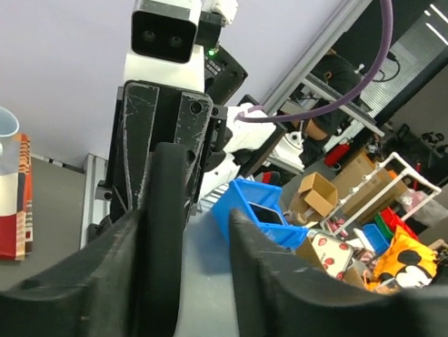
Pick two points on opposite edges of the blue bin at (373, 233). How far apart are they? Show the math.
Real size: about 24.8 cm
Edges: (366, 224), (385, 252)
Apparent size = sqrt((385 - 366)^2 + (252 - 224)^2) = 34 px
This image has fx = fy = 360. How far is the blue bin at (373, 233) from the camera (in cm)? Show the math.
Distance = focal length * real size / apparent size = 360 * 24.8 / 34 = 262.6 cm
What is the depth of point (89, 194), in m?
0.744
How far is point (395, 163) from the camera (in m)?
3.478
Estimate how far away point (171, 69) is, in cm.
25.3
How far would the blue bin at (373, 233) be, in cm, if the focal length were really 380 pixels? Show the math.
Distance = focal length * real size / apparent size = 380 * 24.8 / 34 = 277.2 cm
